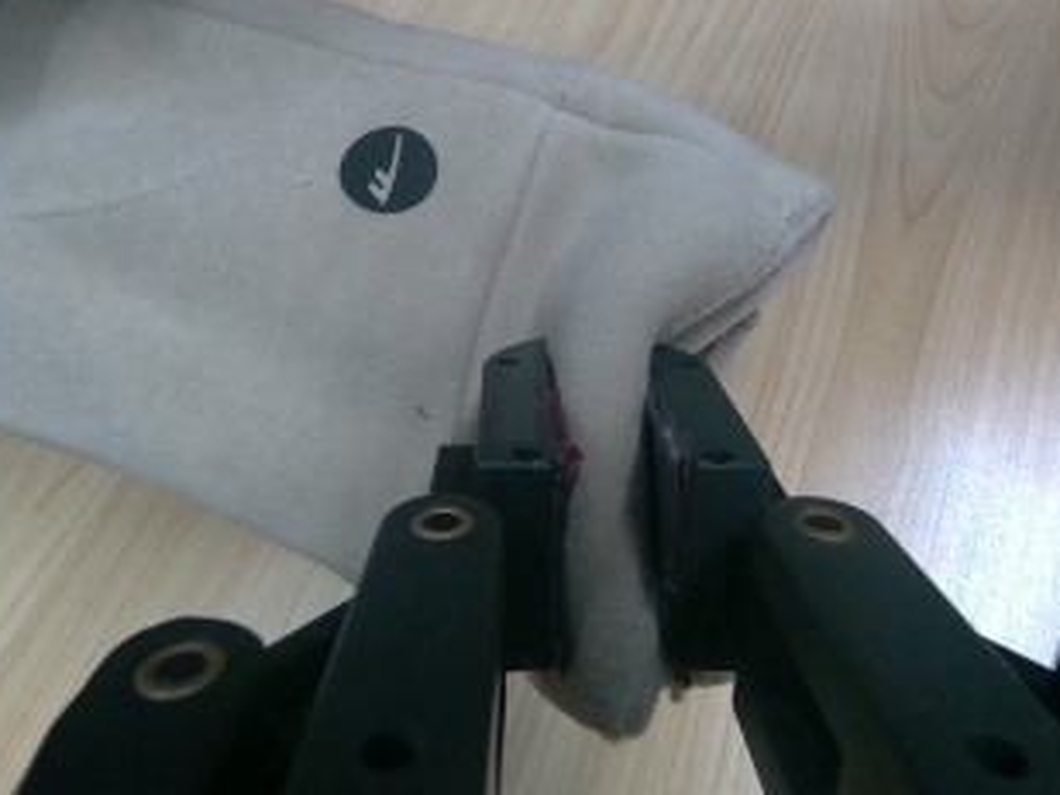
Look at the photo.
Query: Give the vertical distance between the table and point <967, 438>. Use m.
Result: about 0.000 meters
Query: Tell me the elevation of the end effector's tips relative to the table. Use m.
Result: about 0.093 meters
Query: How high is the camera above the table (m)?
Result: about 0.200 meters
